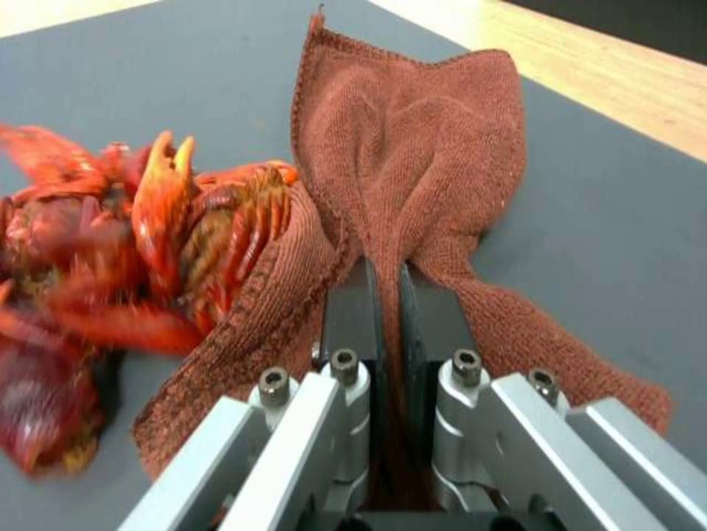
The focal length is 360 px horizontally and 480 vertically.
Q: How far off is the spot at pixel (397,149) from whoever took this picture? Round it.
A: 0.16 meters.
Q: i need the depth for the spot at pixel (390,133)
Round it.
A: 0.17 meters.
Q: Compute the norm of the vector from the spot at pixel (397,149) to the spot at pixel (169,358). Round it.
A: 0.12 meters.
Q: What is the depth separation between the spot at pixel (529,442) and the spot at pixel (406,115), the farther of the two? Round it.
A: 0.10 meters.
Q: nearer the camera? the spot at pixel (169,358) or the spot at pixel (163,502)
A: The spot at pixel (163,502).
Q: So how far away from us is the spot at pixel (271,245) in this picture? Round it.
A: 0.13 meters.
Q: How long would a straight line from the spot at pixel (406,115) to the spot at pixel (271,245) be? Round it.
A: 0.08 meters.
